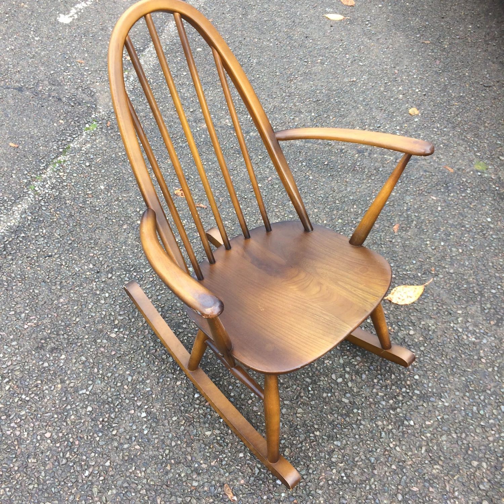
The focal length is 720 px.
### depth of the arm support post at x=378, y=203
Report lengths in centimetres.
It's about 150 centimetres away.

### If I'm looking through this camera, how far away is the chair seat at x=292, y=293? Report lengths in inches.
Somewhere near 58 inches.

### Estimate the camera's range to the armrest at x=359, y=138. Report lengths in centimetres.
147 centimetres, roughly.

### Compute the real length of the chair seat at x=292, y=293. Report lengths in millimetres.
Somewhere around 422 millimetres.

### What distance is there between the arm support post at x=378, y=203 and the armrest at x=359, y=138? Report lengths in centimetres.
About 14 centimetres apart.

